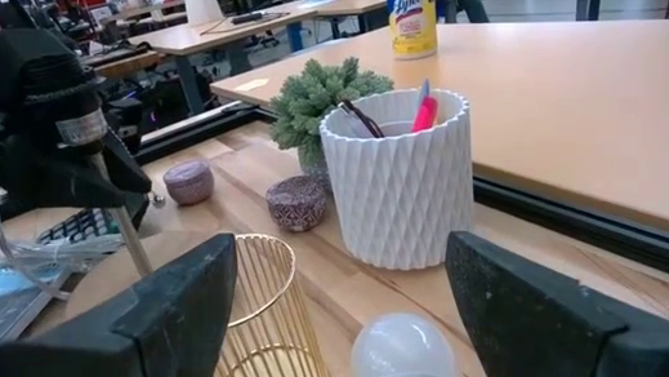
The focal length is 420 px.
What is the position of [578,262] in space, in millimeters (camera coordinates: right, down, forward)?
(178, 54, 317)

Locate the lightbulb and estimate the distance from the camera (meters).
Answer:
(404,366), 0.223 meters

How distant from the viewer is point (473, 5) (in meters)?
2.978

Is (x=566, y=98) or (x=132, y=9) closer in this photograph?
(x=566, y=98)

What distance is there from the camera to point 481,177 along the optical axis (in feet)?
1.570

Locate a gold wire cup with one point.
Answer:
(263, 328)

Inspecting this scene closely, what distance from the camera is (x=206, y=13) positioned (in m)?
2.636

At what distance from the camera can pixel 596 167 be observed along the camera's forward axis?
424 millimetres

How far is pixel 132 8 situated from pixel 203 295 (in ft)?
13.918

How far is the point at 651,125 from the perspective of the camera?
18.56 inches

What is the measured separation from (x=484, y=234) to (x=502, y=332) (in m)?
0.300

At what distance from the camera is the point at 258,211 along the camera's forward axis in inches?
19.04

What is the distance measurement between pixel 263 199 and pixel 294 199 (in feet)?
0.330

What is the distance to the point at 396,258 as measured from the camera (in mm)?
341

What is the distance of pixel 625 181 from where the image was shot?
1.284 feet

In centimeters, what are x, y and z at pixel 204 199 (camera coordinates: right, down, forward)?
(-16.8, 1.4, 53.1)

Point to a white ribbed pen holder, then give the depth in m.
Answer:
(396, 180), 0.306 m

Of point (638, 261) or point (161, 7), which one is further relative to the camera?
point (161, 7)

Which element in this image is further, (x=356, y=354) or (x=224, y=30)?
(x=224, y=30)

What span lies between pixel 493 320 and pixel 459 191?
9.58 inches
